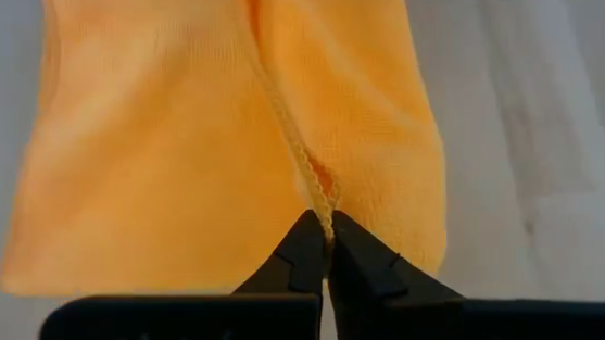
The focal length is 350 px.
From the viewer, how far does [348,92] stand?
138 mm

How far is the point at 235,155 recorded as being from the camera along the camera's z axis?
157 millimetres

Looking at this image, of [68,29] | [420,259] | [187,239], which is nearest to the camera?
[420,259]

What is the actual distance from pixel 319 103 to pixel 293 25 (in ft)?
0.118

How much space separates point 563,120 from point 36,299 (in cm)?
27.3

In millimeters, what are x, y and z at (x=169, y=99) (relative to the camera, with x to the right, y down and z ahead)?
(-63, -33, 164)

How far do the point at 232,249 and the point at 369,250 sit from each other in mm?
91

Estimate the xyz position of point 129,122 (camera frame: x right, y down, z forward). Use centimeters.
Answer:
(-8.3, -2.3, 16.5)

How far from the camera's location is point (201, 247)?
0.511 ft

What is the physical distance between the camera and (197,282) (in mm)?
155

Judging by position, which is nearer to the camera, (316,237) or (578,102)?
(316,237)

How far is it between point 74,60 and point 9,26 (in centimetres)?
7.5

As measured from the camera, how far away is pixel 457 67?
18.7 cm

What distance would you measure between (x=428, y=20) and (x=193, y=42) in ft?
0.415

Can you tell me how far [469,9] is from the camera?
0.195 meters

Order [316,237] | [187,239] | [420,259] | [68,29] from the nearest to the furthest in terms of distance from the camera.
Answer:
[316,237] → [420,259] → [187,239] → [68,29]

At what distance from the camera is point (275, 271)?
67mm

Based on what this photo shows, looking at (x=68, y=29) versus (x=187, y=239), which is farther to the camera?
(x=68, y=29)

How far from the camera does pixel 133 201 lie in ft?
0.532

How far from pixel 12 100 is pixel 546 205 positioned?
0.286m

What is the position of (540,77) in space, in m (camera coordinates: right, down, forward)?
(0.123, -0.048, 0.184)

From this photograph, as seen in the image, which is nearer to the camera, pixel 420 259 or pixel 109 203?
pixel 420 259

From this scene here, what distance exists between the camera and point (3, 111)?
191mm
